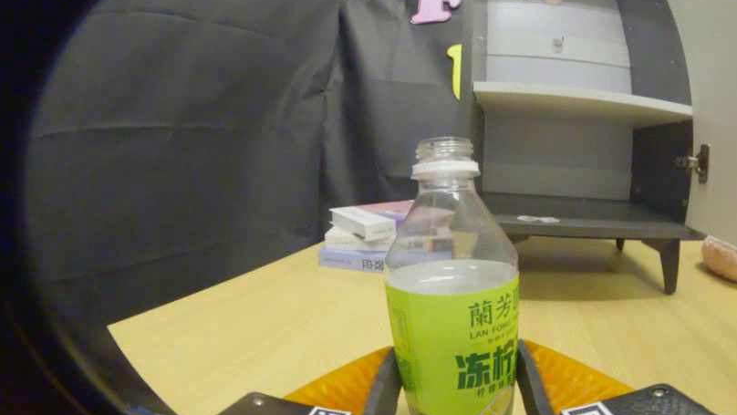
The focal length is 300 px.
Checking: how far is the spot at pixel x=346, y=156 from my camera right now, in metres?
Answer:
The depth is 1.130 m.
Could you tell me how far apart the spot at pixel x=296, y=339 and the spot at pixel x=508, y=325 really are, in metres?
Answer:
The distance is about 0.299 m.
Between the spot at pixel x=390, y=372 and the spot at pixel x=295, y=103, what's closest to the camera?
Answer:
It's the spot at pixel x=390, y=372.
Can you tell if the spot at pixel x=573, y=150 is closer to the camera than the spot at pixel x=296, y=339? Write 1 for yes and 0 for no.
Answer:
0
